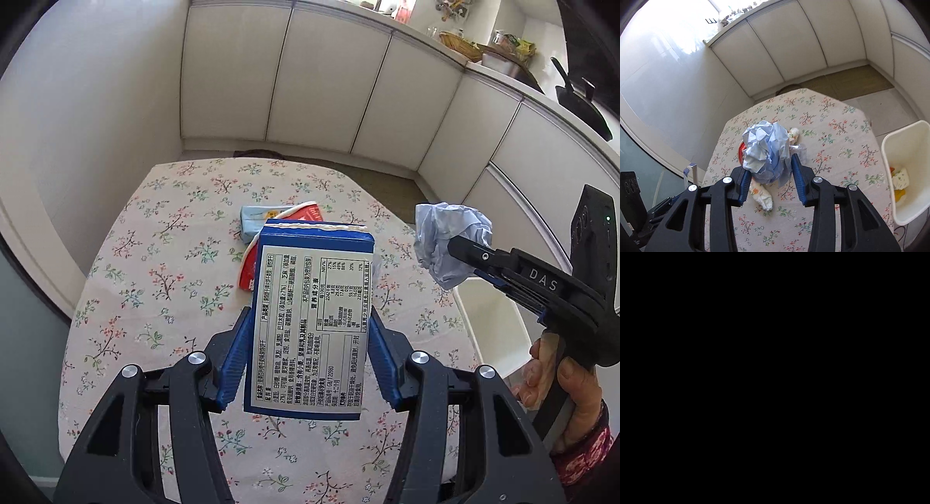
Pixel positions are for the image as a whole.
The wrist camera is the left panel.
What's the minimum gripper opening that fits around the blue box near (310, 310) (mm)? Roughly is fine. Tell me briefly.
Approximately 53 mm.
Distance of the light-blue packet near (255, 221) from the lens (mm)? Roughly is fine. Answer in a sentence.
I'd estimate 343 mm.
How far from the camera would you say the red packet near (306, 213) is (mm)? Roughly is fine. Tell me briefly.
Close to 290 mm.
